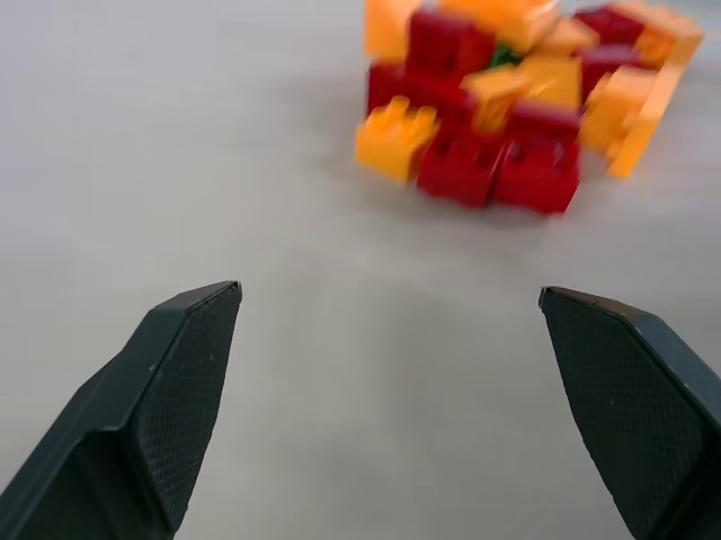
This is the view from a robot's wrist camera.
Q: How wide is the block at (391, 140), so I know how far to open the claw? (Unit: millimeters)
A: 29 millimeters
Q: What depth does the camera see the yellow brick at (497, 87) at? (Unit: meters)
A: 0.190 meters
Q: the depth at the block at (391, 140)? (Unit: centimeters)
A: 18.9 centimeters
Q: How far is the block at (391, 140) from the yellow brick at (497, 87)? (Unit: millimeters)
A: 52 millimeters
